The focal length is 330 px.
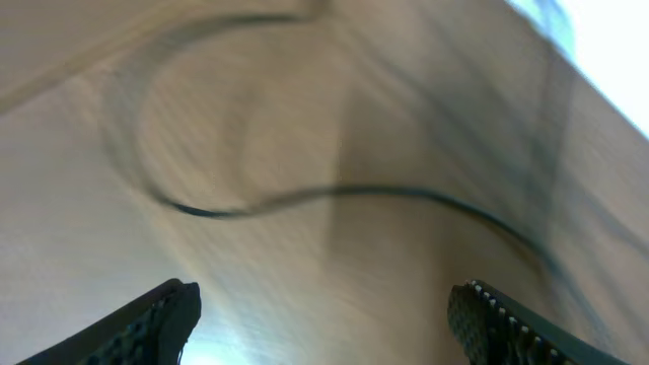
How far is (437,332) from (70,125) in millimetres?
307

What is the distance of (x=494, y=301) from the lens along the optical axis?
0.082 metres

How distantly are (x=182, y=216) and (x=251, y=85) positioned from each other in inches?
4.48

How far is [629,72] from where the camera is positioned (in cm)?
25.9

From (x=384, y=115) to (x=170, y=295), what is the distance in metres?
0.214

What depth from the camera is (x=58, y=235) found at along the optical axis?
0.226 metres

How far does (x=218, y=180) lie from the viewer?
0.242m

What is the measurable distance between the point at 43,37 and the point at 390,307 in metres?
0.338

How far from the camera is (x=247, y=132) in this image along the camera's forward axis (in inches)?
9.94

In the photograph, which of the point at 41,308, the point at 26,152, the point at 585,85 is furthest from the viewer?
the point at 585,85

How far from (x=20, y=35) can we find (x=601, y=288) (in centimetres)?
48.5

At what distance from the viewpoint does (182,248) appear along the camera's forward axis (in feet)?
0.753

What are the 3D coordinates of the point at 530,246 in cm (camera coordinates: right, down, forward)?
(15.3, 4.8, 24.5)

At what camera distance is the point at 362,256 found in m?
0.236

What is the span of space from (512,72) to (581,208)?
0.407ft

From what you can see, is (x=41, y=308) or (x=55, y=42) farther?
(x=55, y=42)

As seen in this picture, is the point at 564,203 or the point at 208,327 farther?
the point at 564,203

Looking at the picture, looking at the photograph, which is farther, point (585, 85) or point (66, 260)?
point (585, 85)

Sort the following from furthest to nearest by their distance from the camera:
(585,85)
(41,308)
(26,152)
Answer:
(585,85) → (26,152) → (41,308)

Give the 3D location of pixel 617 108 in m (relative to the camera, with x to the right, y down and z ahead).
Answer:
(0.248, -0.063, 0.278)

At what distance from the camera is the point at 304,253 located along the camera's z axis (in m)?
0.234

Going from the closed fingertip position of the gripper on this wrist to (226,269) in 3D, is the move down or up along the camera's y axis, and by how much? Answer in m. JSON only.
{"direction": "down", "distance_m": 0.026}

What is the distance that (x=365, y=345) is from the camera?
0.729 ft

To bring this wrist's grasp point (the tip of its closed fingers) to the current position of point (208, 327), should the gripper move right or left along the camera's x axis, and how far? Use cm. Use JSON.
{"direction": "left", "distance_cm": 7.8}

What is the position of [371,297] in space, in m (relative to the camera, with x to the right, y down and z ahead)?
(0.031, 0.080, 0.230)

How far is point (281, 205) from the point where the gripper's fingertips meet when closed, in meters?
0.150

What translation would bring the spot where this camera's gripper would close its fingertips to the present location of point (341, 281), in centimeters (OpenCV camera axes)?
(1.1, 3.5, 13.6)
